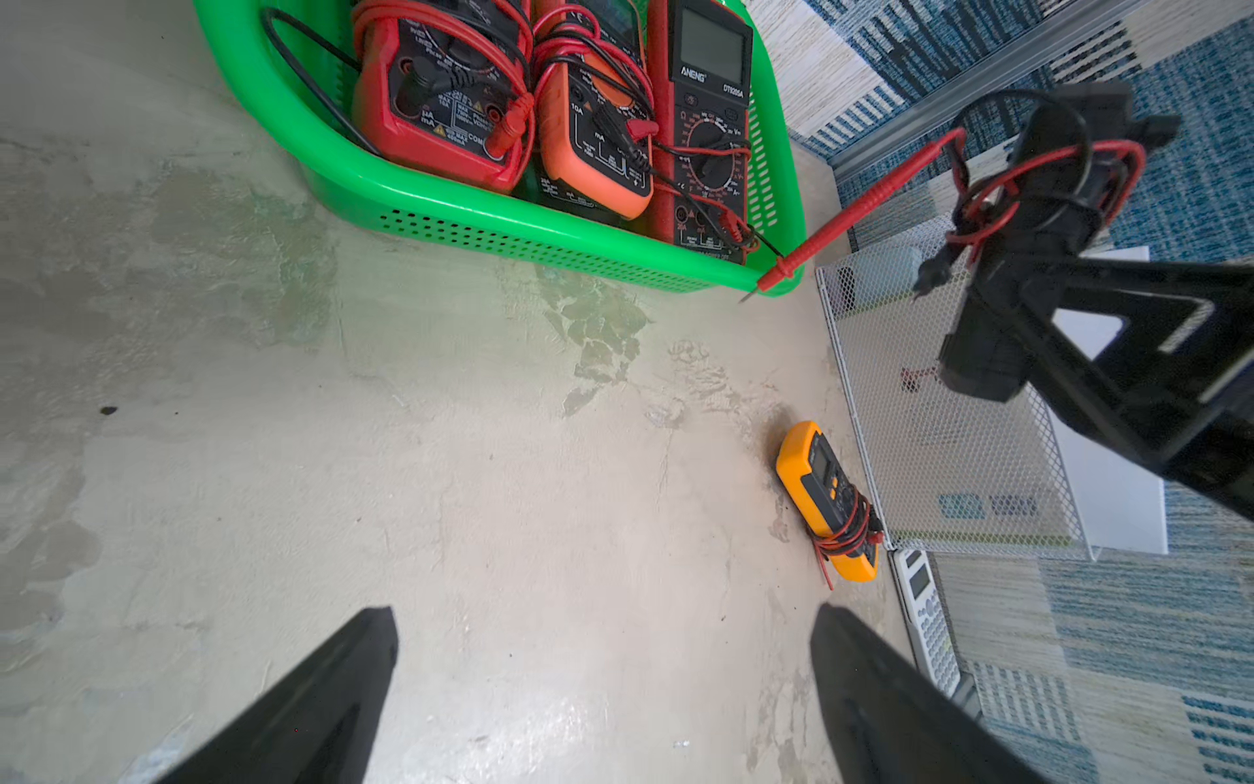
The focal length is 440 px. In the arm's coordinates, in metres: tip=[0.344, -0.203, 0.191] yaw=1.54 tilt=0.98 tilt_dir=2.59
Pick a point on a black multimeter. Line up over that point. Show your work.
Black multimeter: pixel (1038, 183)
Where the gripper would land: (407, 580)
Gap right in the image ≈ 0.155 m
Gap up in the image ≈ 0.140 m
Image right, in the arm's axes = (cos(yaw), sin(yaw)) = (cos(1.54), sin(1.54)) = (0.031, 1.000)
Image up, in the arm's axes = (-sin(yaw), cos(yaw)) = (-1.000, 0.031)
Move = gap right · image right + gap up · image up = 0.155 · (0.031, 1.000) + 0.140 · (-1.000, 0.031) = (-0.135, 0.159) m
New position = tip + move = (0.344, -0.203) + (-0.135, 0.159) = (0.209, -0.044) m
Length of the move = √((-0.135)² + 0.159²) = 0.209 m
Lined up before the move (within 0.02 m)? 0.209 ≥ 0.02, so no
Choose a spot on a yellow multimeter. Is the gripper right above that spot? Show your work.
Yellow multimeter: pixel (827, 502)
Where the gripper would land: (407, 580)
Gap right in the image ≈ 0.337 m
Gap up in the image ≈ 0.049 m
Image right, in the arm's axes = (cos(yaw), sin(yaw)) = (cos(1.54), sin(1.54)) = (0.031, 1.000)
Image up, in the arm's axes = (-sin(yaw), cos(yaw)) = (-1.000, 0.031)
Move = gap right · image right + gap up · image up = 0.337 · (0.031, 1.000) + 0.049 · (-1.000, 0.031) = (-0.039, 0.339) m
New position = tip + move = (0.344, -0.203) + (-0.039, 0.339) = (0.305, 0.136) m
Length of the move = √((-0.039)² + 0.339²) = 0.341 m
Lined up (within 0.02 m)? 0.341 ≥ 0.02, so no
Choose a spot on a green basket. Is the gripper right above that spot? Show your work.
Green basket: pixel (516, 230)
Where the gripper would land: (407, 580)
Gap right in the image ≈ 0.003 m
Gap up in the image ≈ 0.141 m
Image right, in the arm's axes = (cos(yaw), sin(yaw)) = (cos(1.54), sin(1.54)) = (0.031, 1.000)
Image up, in the arm's axes = (-sin(yaw), cos(yaw)) = (-1.000, 0.031)
Move = gap right · image right + gap up · image up = 0.003 · (0.031, 1.000) + 0.141 · (-1.000, 0.031) = (-0.141, 0.007) m
New position = tip + move = (0.344, -0.203) + (-0.141, 0.007) = (0.203, -0.196) m
Length of the move = √((-0.141)² + 0.007²) = 0.141 m
Lined up (within 0.02 m)? 0.141 ≥ 0.02, so no
